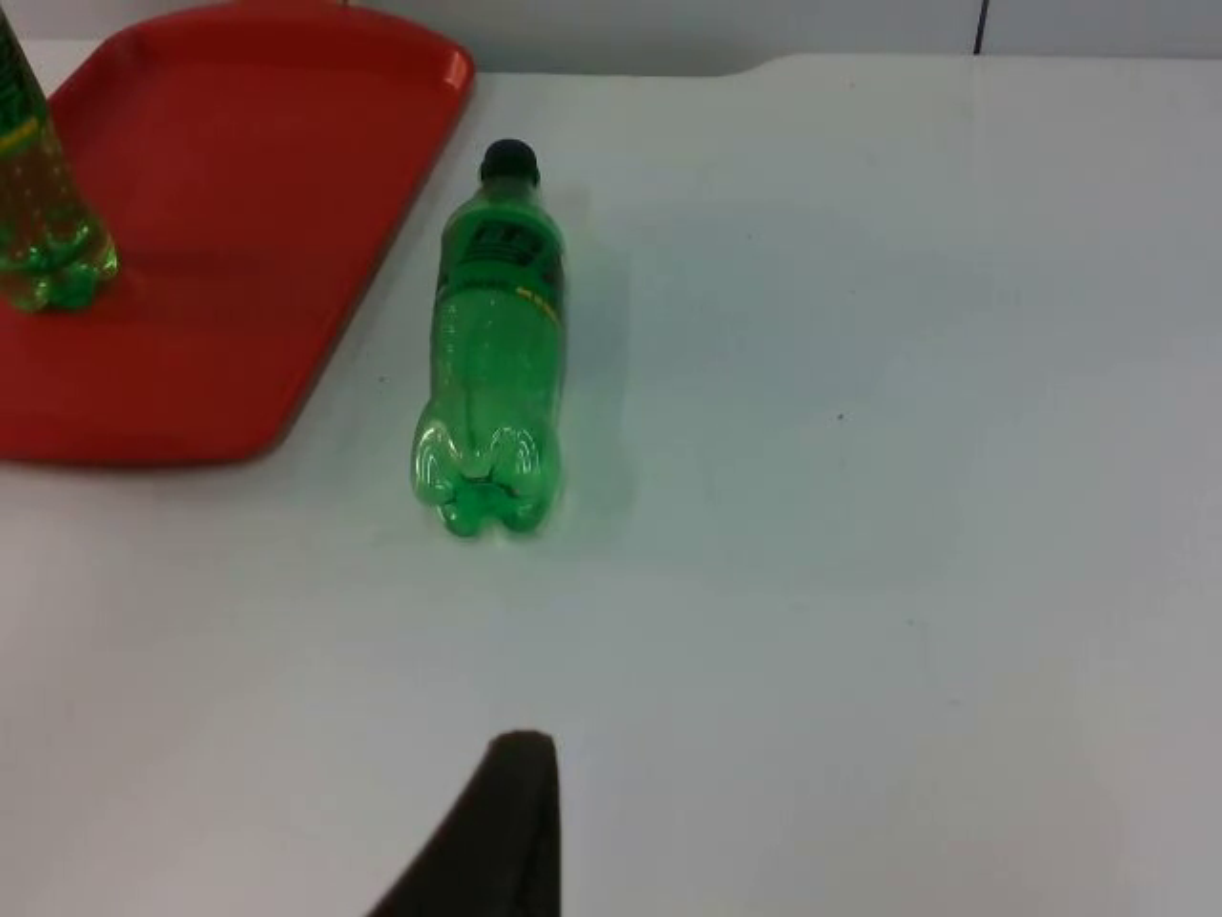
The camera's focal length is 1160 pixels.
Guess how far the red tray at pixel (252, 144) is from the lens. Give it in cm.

about 70.0 centimeters

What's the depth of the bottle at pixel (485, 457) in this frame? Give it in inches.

about 18.1 inches

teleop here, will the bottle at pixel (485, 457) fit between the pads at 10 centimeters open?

yes

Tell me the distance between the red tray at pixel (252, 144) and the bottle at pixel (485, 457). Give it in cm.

about 34.9 centimeters

